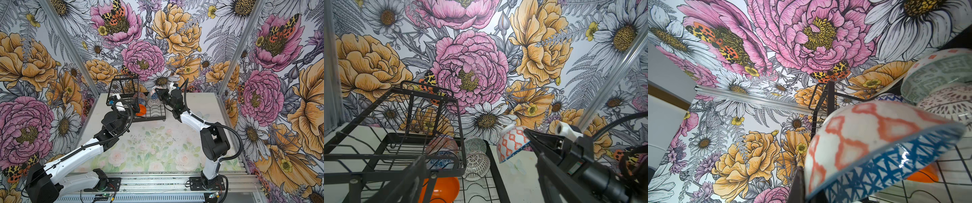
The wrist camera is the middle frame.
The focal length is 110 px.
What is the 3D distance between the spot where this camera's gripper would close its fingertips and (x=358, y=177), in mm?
172

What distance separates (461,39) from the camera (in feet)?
1.452

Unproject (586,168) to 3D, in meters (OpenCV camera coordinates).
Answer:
(0.153, 0.096, 0.167)

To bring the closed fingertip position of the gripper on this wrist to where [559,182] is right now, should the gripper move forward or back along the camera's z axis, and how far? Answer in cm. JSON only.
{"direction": "back", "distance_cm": 2.1}

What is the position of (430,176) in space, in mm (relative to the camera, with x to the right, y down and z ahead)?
(-81, 113, 175)

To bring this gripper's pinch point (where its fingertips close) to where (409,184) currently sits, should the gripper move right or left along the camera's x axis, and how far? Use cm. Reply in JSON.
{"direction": "left", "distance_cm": 4.7}

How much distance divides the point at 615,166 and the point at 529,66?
59.8cm

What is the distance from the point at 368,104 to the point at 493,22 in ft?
1.993

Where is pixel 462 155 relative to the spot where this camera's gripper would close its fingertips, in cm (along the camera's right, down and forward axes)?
(-4.0, 5.4, 12.7)

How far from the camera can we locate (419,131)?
0.557m

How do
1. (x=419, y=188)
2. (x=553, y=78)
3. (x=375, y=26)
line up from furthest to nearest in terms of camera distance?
(x=553, y=78) → (x=375, y=26) → (x=419, y=188)

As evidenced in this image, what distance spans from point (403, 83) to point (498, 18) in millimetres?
450

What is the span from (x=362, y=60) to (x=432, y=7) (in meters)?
0.314

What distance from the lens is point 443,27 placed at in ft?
1.374

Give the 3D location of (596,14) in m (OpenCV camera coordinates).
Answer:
(0.483, -0.332, 0.480)

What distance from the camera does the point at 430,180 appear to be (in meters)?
0.177

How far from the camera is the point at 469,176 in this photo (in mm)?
424

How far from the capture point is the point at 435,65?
1.518ft

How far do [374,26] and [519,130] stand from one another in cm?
55.1

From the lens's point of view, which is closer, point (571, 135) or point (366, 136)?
point (571, 135)

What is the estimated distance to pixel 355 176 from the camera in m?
0.143

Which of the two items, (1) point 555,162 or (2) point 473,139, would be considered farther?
(2) point 473,139

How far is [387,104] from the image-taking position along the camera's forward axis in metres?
0.494

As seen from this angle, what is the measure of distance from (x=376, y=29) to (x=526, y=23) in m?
0.549

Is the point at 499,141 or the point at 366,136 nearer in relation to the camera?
the point at 499,141

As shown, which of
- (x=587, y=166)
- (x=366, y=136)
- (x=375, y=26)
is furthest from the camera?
(x=366, y=136)

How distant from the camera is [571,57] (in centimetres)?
53.7
